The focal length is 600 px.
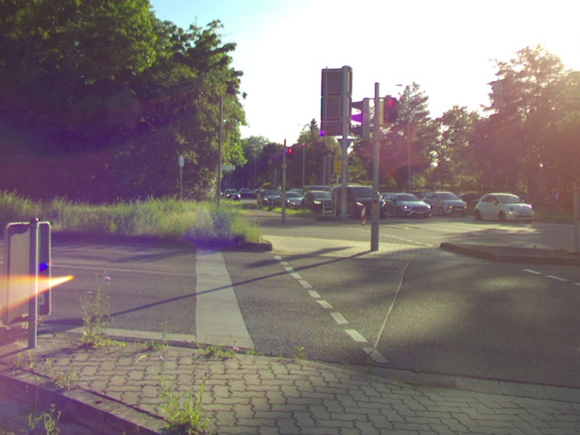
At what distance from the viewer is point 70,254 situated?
11330mm

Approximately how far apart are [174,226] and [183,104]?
25531 mm

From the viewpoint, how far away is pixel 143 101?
37402 mm

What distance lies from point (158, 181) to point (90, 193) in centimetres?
403

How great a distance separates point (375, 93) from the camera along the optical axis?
498 inches

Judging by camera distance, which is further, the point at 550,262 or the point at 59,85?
the point at 59,85

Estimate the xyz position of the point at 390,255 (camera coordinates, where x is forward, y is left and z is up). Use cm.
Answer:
(1247, -198, -72)

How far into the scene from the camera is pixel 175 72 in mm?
43185

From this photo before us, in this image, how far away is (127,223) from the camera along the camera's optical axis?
1421cm

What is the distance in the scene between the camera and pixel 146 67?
35.1 m

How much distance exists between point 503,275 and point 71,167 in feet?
98.8

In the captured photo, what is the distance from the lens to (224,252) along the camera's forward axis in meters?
12.3

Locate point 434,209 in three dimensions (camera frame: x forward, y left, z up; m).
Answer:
(40.06, -9.21, 0.54)

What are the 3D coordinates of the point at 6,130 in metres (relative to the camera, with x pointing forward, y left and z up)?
(33.21, 16.35, 4.83)

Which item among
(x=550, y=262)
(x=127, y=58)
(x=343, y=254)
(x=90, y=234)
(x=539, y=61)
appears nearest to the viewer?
(x=550, y=262)

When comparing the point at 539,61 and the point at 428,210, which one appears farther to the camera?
the point at 539,61

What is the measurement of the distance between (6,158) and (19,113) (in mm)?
2687

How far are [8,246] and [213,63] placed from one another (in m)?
38.7

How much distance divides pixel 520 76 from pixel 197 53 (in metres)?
53.1

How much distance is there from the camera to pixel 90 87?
119 feet

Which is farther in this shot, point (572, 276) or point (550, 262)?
point (550, 262)

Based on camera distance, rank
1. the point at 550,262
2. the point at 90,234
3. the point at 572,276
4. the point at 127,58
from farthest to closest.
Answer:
the point at 127,58 → the point at 90,234 → the point at 550,262 → the point at 572,276

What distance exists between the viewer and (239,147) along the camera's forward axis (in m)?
49.3
